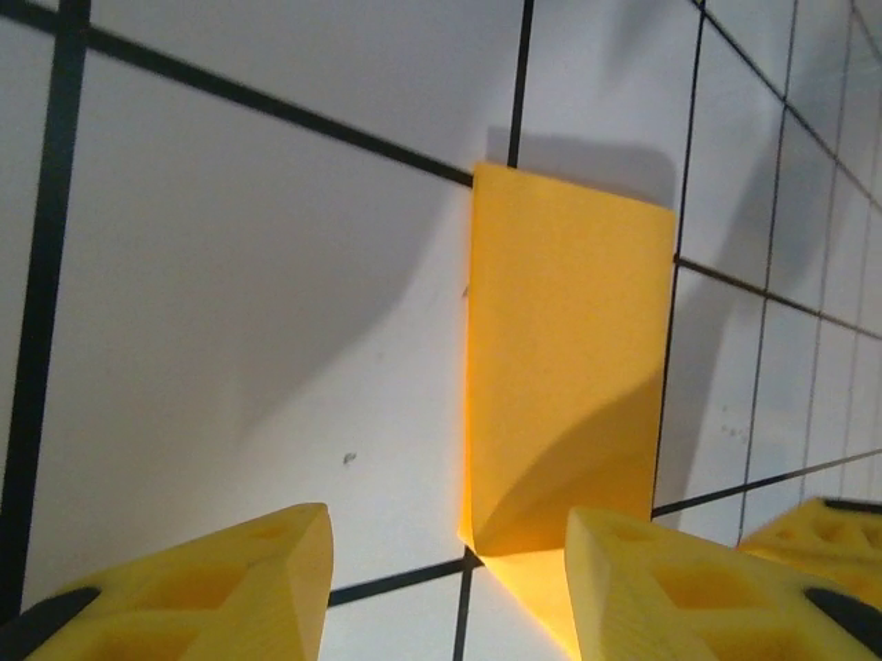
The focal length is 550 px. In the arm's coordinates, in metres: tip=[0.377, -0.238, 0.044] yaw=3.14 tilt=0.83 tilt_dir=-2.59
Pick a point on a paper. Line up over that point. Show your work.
Paper: at (571, 260)
Where the gripper would land: (340, 483)
Gap right in the picture ≈ 0.075 m
Gap up in the picture ≈ 0.051 m
Picture right, in the arm's axes = (cos(yaw), sin(yaw)) = (cos(3.14), sin(3.14)) = (-1.000, 0.002)
Picture up, in the arm's axes = (-sin(yaw), cos(yaw)) = (-0.002, -1.000)
Move = gap right × picture right + gap up × picture up = 0.075 × (-1.000, 0.002) + 0.051 × (-0.002, -1.000) = (-0.075, -0.051) m
New position = tip + move = (0.377, -0.238) + (-0.075, -0.051) = (0.302, -0.289) m
Distance to move = √((-0.075)² + (-0.051)²) = 0.091 m
Already lined up (within 0.02 m)? 0.091 ≥ 0.02, so no
